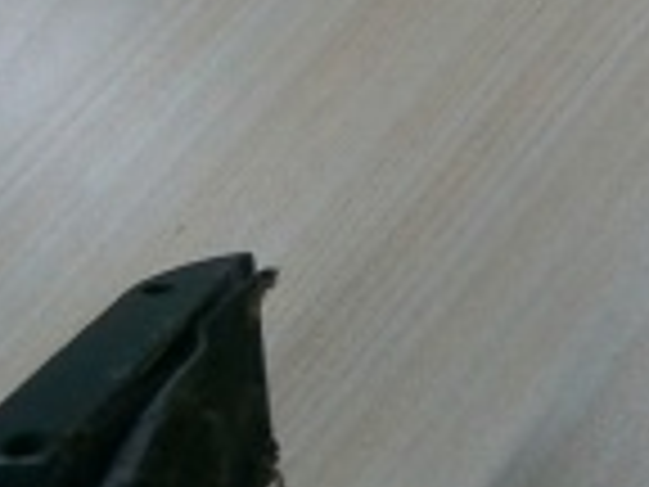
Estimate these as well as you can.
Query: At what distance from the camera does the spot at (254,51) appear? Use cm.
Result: 18.3 centimetres.
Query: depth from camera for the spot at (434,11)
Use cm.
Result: 16.8 centimetres, roughly.
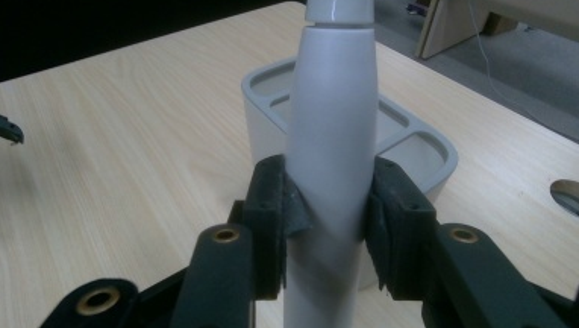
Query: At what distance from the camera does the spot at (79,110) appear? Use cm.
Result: 38.9 centimetres.
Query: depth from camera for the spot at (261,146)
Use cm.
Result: 24.7 centimetres, roughly.
